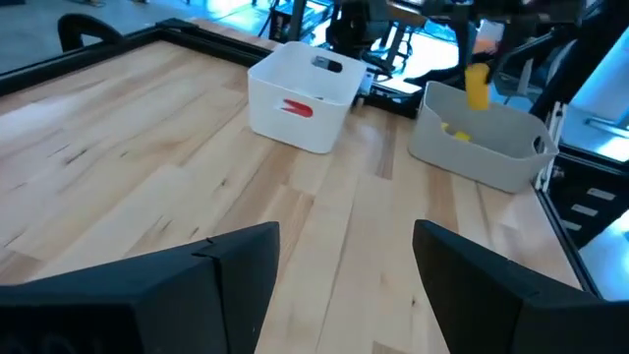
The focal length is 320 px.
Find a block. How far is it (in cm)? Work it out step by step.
Pixel: (476, 88)
Endpoints: (477, 63), (477, 109)
Size in the image = 109 - 63 = 46 px
True size ≈ 6.5 cm
Distance = focal length × true size / size in the image = 320 × 6.5 / 46 = 45.2 cm
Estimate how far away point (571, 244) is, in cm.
41.9
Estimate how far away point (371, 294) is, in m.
0.297
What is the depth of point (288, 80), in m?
0.540
